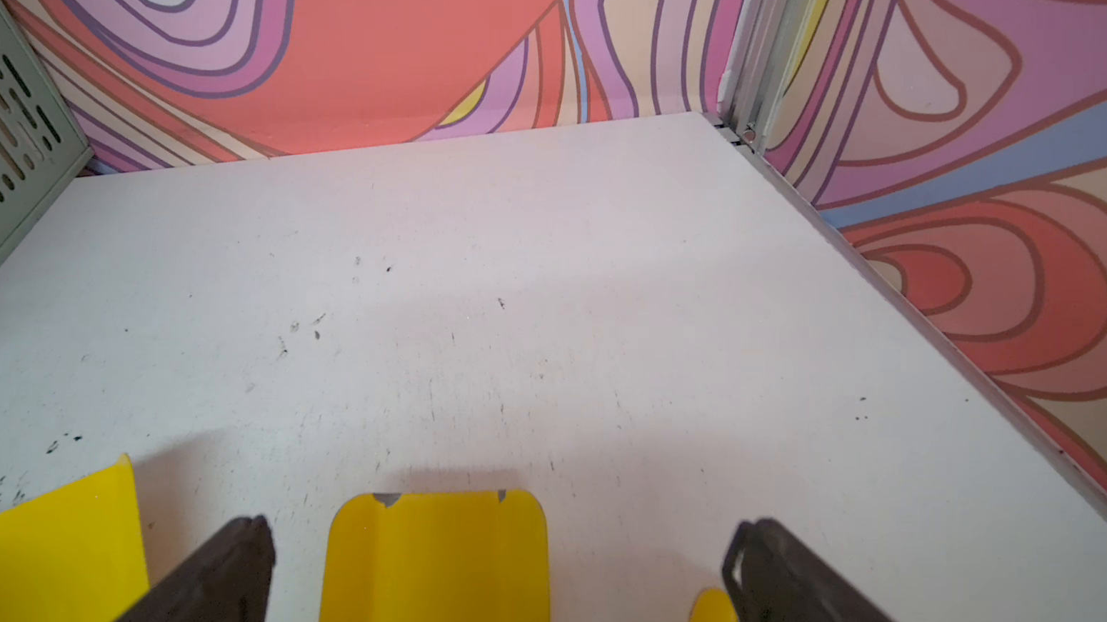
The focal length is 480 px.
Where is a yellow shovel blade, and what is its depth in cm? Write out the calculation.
Position in the image: (437, 565)
Opposite edges: (322, 597), (548, 597)
Apparent size = 548 - 322 = 226 px
Real size ≈ 7.2 cm
Distance from the camera = focal length · real size / apparent size = 480 · 7.2 / 226 = 15.3 cm
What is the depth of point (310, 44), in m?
0.380
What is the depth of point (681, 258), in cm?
28.8
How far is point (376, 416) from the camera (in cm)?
21.5
